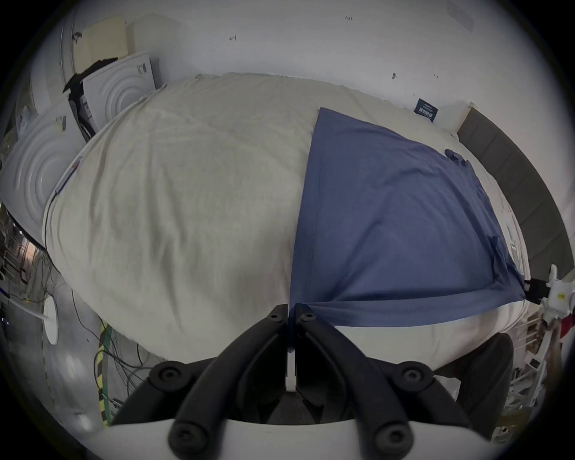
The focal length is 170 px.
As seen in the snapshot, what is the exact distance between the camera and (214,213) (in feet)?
0.609

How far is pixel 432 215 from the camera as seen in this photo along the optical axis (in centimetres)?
22.1

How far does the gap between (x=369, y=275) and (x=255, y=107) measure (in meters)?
0.418

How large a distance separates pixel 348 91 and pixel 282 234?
787mm

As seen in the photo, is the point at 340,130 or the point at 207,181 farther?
the point at 340,130

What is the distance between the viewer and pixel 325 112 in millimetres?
343

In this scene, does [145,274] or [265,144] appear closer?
[145,274]

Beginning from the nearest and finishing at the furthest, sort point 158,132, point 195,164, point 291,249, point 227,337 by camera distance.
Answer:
point 227,337 < point 291,249 < point 195,164 < point 158,132

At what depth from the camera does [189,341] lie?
12.3cm

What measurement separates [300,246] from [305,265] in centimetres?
2.2

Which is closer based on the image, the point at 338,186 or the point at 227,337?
the point at 227,337

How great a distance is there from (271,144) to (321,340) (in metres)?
0.270

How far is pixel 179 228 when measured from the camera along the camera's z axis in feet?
0.570

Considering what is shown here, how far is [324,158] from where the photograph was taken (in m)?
0.248

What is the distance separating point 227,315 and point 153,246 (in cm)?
12.1

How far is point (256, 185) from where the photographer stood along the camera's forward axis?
20.9cm

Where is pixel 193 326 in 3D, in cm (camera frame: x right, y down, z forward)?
(-9.1, 9.2, 13.1)

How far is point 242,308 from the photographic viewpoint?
145 mm

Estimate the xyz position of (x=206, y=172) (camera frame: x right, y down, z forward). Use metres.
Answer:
(-0.115, -0.083, 0.215)

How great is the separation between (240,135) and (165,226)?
196 mm

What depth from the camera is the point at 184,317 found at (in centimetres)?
13.3

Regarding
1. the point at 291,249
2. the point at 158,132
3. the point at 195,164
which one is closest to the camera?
the point at 291,249

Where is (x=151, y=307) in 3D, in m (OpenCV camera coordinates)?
(-0.143, 0.081, 0.130)
